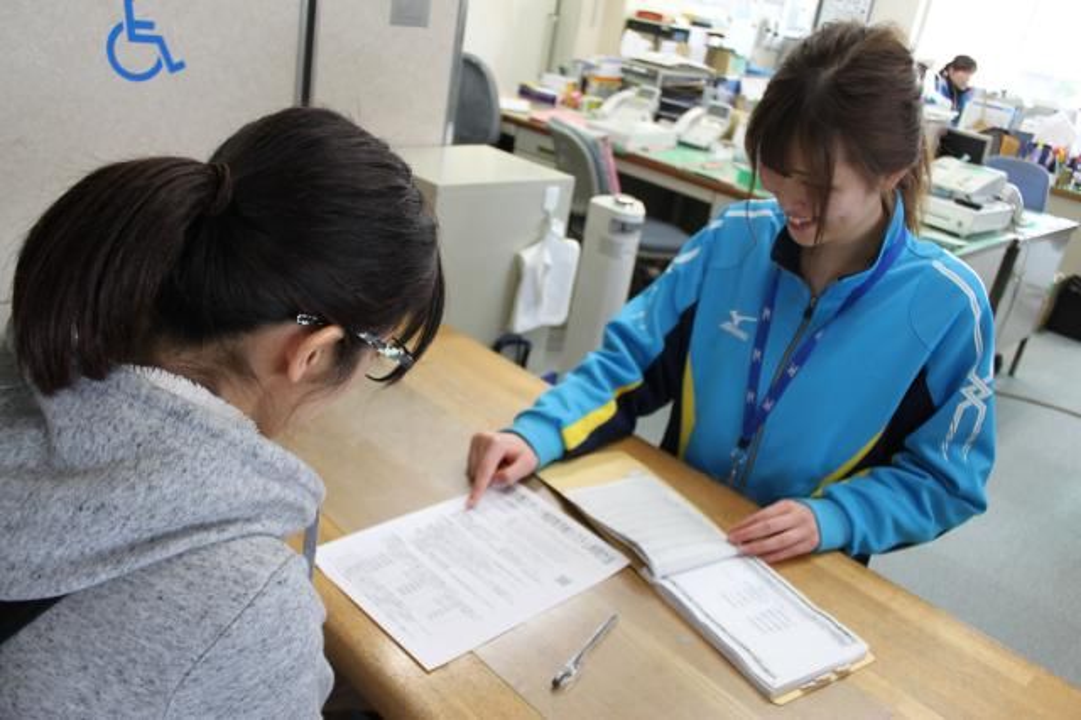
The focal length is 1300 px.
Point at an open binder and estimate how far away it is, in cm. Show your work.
Location: (713, 578)
Edge pixels: (571, 463), (835, 680)
Apparent size = sqrt((835 - 571)**2 + (680 - 463)**2) = 342 px
Actual size ~ 35.6 cm
Depth = focal length * actual size / apparent size = 1300 * 35.6 / 342 = 135.3 cm
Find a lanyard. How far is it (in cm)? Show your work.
Location: (796, 360)
Edge pixels: (730, 479), (897, 239)
Apparent size = sqrt((897 - 730)**2 + (479 - 239)**2) = 292 px
Actual size ~ 36.0 cm
Depth = focal length * actual size / apparent size = 1300 * 36.0 / 292 = 160.3 cm
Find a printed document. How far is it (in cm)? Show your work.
Location: (465, 572)
Edge pixels: (333, 582), (617, 551)
Apparent size = sqrt((617 - 333)**2 + (582 - 551)**2) = 286 px
Actual size ~ 29.3 cm
Depth = focal length * actual size / apparent size = 1300 * 29.3 / 286 = 133.2 cm
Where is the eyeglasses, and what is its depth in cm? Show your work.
Location: (374, 343)
Edge pixels: (301, 313), (411, 365)
Apparent size = sqrt((411 - 301)**2 + (365 - 313)**2) = 122 px
Actual size ~ 10.4 cm
Depth = focal length * actual size / apparent size = 1300 * 10.4 / 122 = 110.8 cm
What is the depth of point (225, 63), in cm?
186.2
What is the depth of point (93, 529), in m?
0.941
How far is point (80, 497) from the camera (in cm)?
94.5
